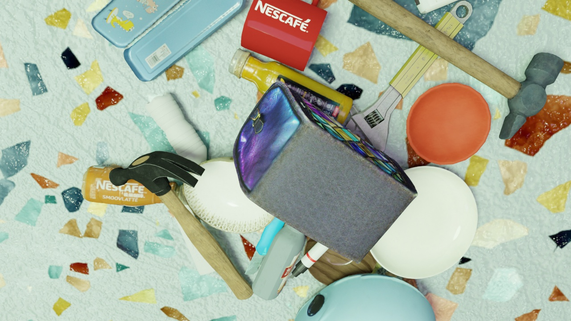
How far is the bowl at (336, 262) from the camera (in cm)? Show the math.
Opposite edges: (304, 252), (374, 269)
Real span parallel to the image plane ~ 12.0 cm
Apparent span = sqrt((374 - 304)**2 + (269 - 252)**2) = 72 px
Focal length ~ 410 px
Depth = focal length * real span / apparent span = 410 * 12.0 / 72 = 68.3 cm
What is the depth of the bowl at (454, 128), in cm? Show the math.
Opposite edges: (406, 123), (491, 123)
Real span parallel to the image plane ~ 12.8 cm
Apparent span = 491 - 406 = 85 px
Depth = focal length * real span / apparent span = 410 * 12.8 / 85 = 61.7 cm
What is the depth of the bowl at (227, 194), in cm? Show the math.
Opposite edges: (203, 162), (253, 232)
Real span parallel to the image plane ~ 13.3 cm
Apparent span = sqrt((253 - 203)**2 + (232 - 162)**2) = 86 px
Depth = focal length * real span / apparent span = 410 * 13.3 / 86 = 63.4 cm
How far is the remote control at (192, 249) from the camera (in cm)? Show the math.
Opposite edges: (185, 204), (210, 273)
Real span parallel to the image plane ~ 12.6 cm
Apparent span = sqrt((210 - 185)**2 + (273 - 204)**2) = 73 px
Depth = focal length * real span / apparent span = 410 * 12.6 / 73 = 70.8 cm
